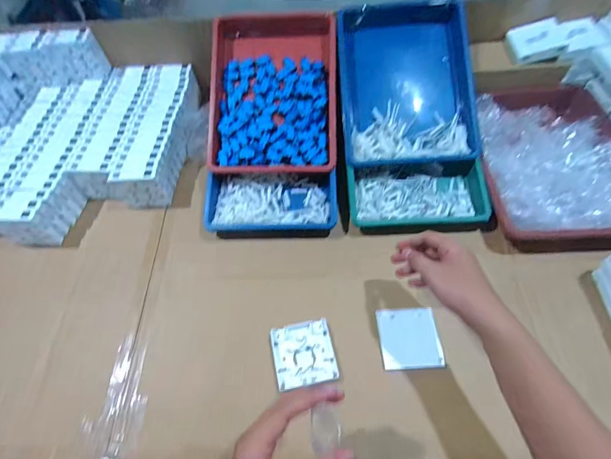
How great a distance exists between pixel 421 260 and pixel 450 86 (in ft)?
1.311

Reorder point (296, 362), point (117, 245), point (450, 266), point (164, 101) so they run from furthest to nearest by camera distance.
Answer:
point (164, 101), point (117, 245), point (296, 362), point (450, 266)

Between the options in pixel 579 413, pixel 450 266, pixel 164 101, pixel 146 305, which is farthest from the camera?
pixel 164 101

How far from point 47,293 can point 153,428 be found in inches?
12.57

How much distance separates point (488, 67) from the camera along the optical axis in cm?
70.1

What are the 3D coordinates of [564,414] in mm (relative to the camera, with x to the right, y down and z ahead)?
(251, 179, 348)

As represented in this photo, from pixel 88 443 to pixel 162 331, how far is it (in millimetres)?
171

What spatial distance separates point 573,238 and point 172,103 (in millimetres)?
773

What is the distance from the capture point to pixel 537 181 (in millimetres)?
610

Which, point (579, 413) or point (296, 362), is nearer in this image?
point (579, 413)

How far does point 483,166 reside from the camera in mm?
625

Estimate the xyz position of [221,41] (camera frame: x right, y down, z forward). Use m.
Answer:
(-0.167, -0.373, 0.689)

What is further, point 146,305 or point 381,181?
point 381,181

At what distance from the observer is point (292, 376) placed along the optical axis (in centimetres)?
50.4

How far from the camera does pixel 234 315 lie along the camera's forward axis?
23.23 inches

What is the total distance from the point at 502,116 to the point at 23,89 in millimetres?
1006

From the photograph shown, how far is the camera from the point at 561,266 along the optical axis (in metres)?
0.589

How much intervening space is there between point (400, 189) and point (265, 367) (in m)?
0.391

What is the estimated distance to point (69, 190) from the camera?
2.134 ft

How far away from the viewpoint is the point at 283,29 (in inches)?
27.51

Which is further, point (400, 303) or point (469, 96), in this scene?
point (469, 96)

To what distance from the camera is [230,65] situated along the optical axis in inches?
27.21

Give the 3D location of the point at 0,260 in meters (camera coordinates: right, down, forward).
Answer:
(-0.582, 0.058, 0.654)
